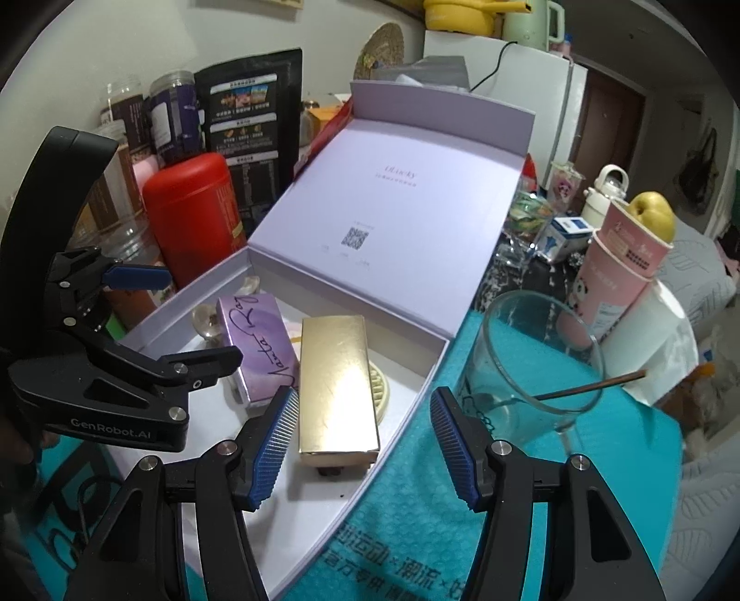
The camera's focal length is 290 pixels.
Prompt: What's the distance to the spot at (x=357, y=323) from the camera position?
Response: 20.0 cm.

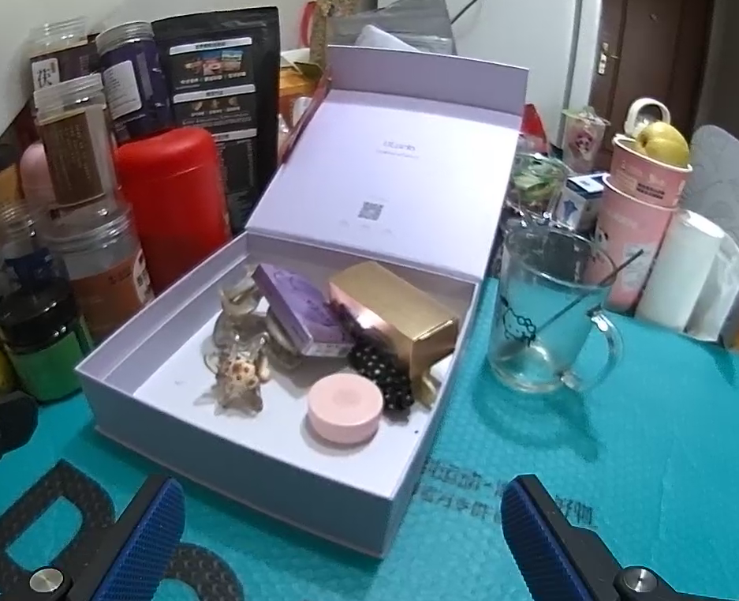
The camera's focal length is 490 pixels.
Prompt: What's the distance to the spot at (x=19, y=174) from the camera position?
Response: 37.1 cm.

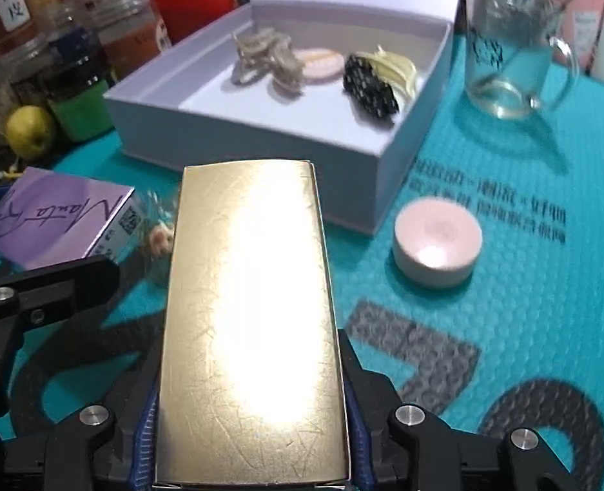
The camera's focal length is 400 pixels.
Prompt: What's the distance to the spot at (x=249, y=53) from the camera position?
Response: 33.1 cm.

